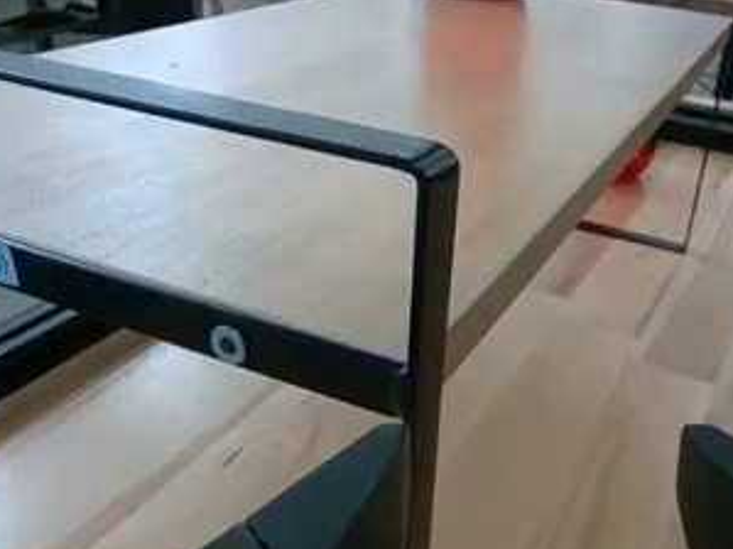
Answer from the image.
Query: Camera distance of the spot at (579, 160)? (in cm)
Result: 21.6cm.
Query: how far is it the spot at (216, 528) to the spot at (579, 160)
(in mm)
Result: 178mm.
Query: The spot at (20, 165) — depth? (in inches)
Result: 7.3in.
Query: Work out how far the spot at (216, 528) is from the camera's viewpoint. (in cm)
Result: 28.4cm.
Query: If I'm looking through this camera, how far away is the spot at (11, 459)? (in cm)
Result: 32.0cm.
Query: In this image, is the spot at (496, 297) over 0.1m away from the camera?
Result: Yep.
